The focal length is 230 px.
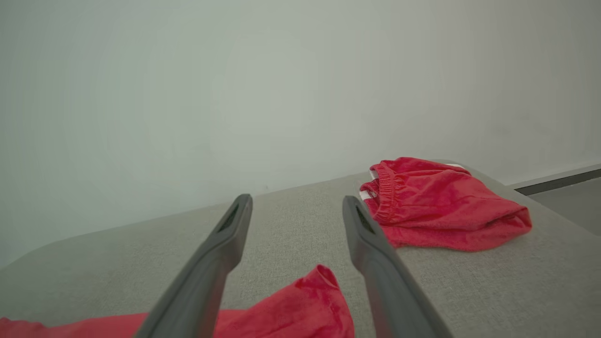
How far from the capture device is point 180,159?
0.724 meters

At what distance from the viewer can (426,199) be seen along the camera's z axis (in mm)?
264

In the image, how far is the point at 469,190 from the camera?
0.264 m

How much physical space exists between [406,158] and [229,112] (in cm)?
50.6

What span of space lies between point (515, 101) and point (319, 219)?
73.3 cm

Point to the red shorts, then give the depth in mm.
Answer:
(441, 211), 260 mm

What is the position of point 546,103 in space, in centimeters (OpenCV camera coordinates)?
(74.0, -19.2, 66.3)

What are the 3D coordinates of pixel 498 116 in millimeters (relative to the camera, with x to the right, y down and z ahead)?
(594, -152, 679)

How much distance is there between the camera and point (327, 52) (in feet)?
2.011

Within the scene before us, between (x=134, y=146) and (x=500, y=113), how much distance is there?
1119mm

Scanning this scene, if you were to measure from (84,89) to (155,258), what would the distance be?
617 mm

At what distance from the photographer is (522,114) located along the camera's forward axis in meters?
0.676

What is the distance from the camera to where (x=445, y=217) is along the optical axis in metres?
0.250

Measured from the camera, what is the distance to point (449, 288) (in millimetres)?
210

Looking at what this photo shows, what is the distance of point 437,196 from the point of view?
0.269 metres

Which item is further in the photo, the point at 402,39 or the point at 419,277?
the point at 402,39

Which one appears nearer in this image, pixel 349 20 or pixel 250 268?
pixel 250 268
